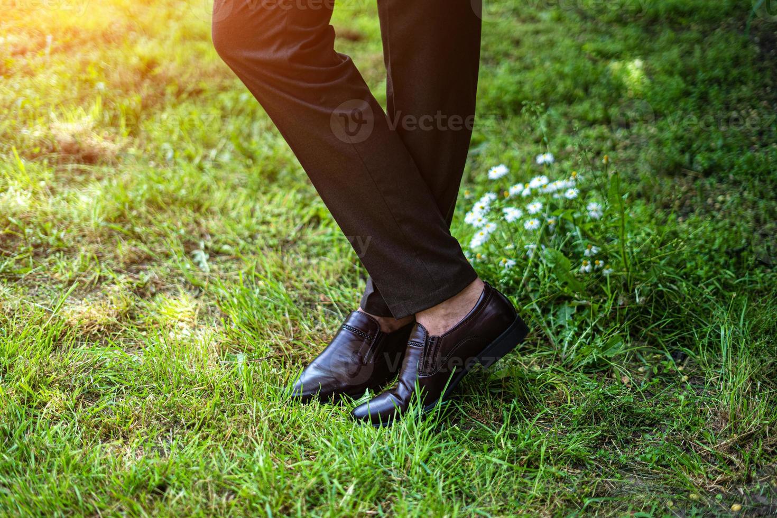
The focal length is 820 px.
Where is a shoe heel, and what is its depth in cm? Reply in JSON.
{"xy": [504, 343], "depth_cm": 114.9}
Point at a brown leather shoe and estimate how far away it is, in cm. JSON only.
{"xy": [447, 358], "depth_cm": 112.3}
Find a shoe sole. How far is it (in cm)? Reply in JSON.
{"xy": [481, 359], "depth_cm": 115.0}
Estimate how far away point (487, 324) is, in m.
1.128
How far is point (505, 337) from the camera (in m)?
1.147
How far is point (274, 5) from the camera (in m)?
1.014
